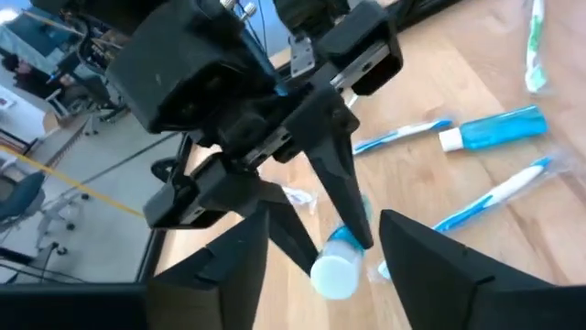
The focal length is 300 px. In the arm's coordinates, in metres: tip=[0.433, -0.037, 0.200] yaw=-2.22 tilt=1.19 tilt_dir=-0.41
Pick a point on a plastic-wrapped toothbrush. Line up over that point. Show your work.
Plastic-wrapped toothbrush: pixel (536, 78)
Where the gripper would land: (366, 268)
Gap right in the picture ≈ 0.181 m
Gap up in the picture ≈ 0.228 m
Picture right, in the arm's axes = (cos(yaw), sin(yaw)) = (cos(-2.22), sin(-2.22)) = (-0.605, -0.797)
Picture up, in the arm's axes = (-sin(yaw), cos(yaw)) = (0.797, -0.605)
Move = gap right · picture right + gap up · picture up = 0.181 · (-0.605, -0.797) + 0.228 · (0.797, -0.605) = (0.072, -0.282) m
Target = tip + move = (0.433, -0.037) + (0.072, -0.282) = (0.505, -0.319) m
Distance to move = √(0.072² + (-0.282)²) = 0.291 m
Already lined up (within 0.02 m)? 0.291 ≥ 0.02, so no
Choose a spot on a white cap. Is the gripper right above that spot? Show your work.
White cap: pixel (334, 274)
Where the gripper would land: (366, 268)
Gap right in the picture ≈ -0.014 m
Gap up in the picture ≈ -0.002 m
Picture right, in the arm's axes = (cos(yaw), sin(yaw)) = (cos(-2.22), sin(-2.22)) = (-0.605, -0.797)
Picture up, in the arm's axes = (-sin(yaw), cos(yaw)) = (0.797, -0.605)
Move = gap right · picture right + gap up · picture up = -0.014 · (-0.605, -0.797) + (-0.002) · (0.797, -0.605) = (0.007, 0.012) m
Target = tip + move = (0.433, -0.037) + (0.007, 0.012) = (0.440, -0.025) m
Distance to move = √(0.007² + 0.012²) = 0.014 m
Lined up (within 0.02 m)? 0.014 < 0.02, so yes
